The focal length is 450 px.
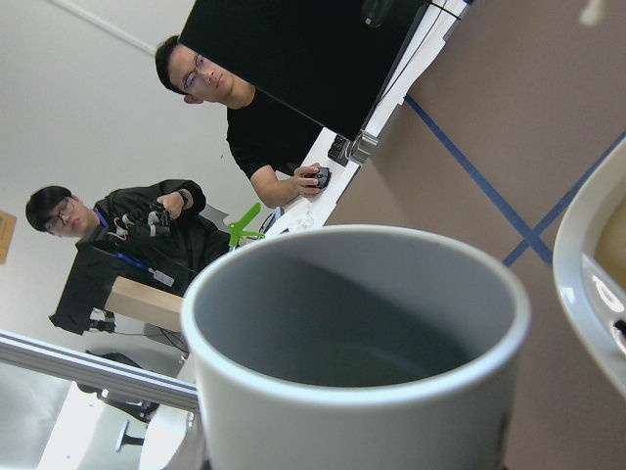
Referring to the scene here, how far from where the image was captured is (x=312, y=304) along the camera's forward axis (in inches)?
5.97

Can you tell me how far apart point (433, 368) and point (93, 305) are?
1.729 m

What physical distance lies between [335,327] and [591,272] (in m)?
0.109

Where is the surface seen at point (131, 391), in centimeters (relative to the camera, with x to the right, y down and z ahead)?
(-39.6, 34.2, 98.0)

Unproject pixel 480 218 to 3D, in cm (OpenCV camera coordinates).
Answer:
(16.8, -1.5, 45.8)

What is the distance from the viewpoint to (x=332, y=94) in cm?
74.2

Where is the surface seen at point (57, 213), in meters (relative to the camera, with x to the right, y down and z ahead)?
(-1.062, -0.081, 1.866)

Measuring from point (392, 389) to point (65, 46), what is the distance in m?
2.830

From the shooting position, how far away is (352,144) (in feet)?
2.698

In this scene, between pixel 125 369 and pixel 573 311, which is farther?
pixel 125 369

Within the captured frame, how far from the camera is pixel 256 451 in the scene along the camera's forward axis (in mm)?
94

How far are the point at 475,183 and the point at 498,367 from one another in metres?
0.418

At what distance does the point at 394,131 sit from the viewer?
72.1cm

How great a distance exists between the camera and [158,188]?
1964 millimetres

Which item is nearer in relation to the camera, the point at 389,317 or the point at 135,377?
the point at 389,317

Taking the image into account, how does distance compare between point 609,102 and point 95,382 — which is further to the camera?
point 95,382

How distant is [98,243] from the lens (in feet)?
5.096

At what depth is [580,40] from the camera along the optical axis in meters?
0.429

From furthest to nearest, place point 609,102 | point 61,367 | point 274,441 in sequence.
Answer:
point 61,367 → point 609,102 → point 274,441

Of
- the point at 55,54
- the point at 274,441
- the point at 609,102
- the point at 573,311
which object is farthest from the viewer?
the point at 55,54

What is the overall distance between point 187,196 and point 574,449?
1899 mm

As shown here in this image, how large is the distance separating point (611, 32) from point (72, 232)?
199.5cm

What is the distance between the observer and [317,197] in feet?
4.072
